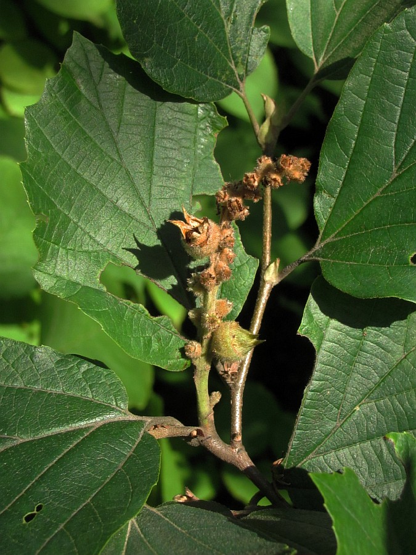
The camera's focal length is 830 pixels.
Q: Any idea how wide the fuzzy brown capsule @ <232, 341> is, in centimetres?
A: 1.0cm
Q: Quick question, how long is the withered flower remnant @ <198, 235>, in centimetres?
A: 1.3cm
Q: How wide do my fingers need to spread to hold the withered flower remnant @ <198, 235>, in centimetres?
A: 0.9cm
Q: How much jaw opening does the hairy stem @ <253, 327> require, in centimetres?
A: 0.2cm
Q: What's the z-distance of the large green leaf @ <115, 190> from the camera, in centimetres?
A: 22.4cm
